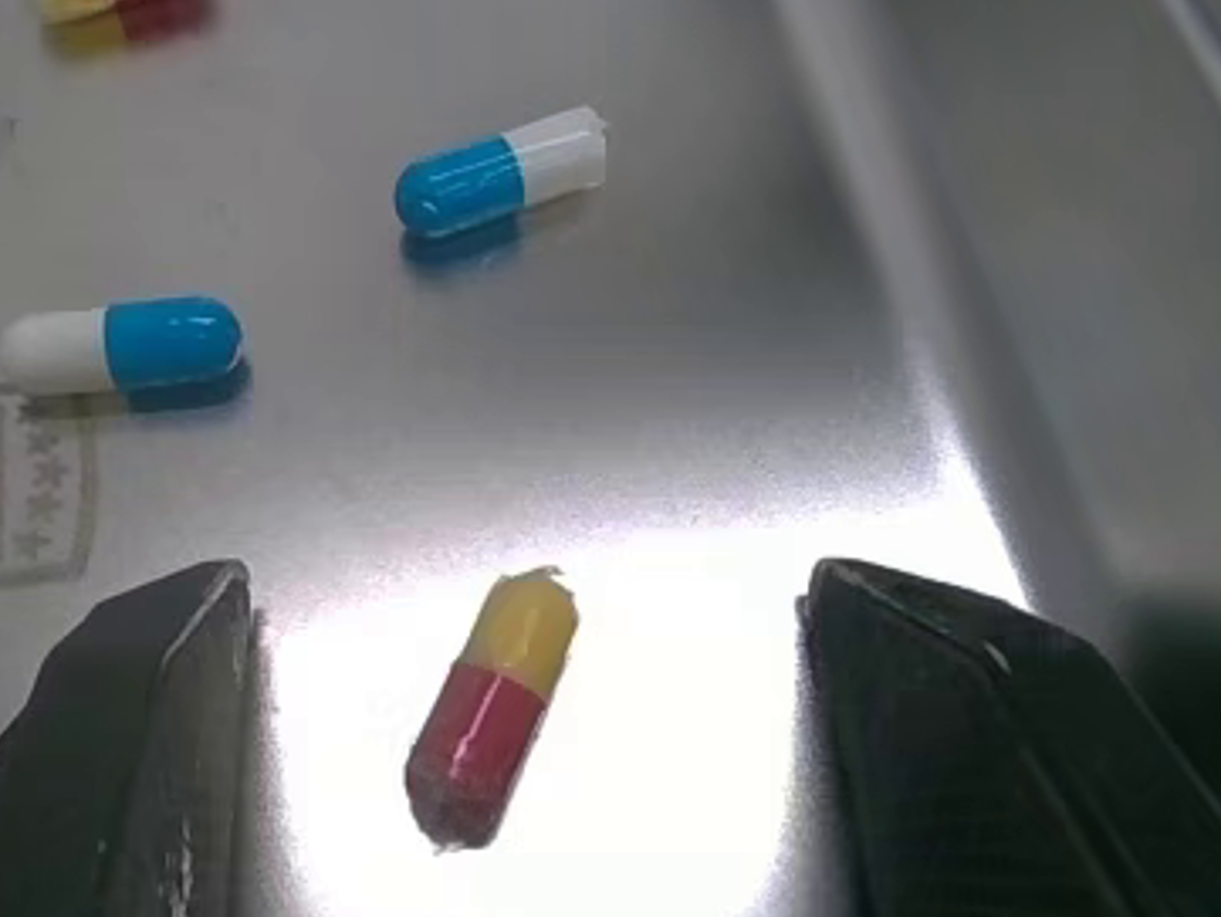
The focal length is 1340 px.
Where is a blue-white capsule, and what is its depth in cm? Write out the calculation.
Location: (478, 184)
Edge pixels: (396, 209), (602, 142)
Apparent span = √((602 − 396)² + (209 − 142)²) = 217 px
Real span ≈ 2.0 cm
Distance from the camera = focal length × real span ÷ apparent span = 1340 × 2.0 ÷ 217 = 12.4 cm
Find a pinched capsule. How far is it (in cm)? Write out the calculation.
Location: (488, 712)
Edge pixels: (434, 840), (541, 573)
Apparent span = √((541 − 434)² + (840 − 573)²) = 288 px
Real span ≈ 2.2 cm
Distance from the camera = focal length × real span ÷ apparent span = 1340 × 2.2 ÷ 288 = 10.2 cm
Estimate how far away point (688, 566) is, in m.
0.106
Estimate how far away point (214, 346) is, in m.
0.114
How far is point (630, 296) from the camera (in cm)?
11.8
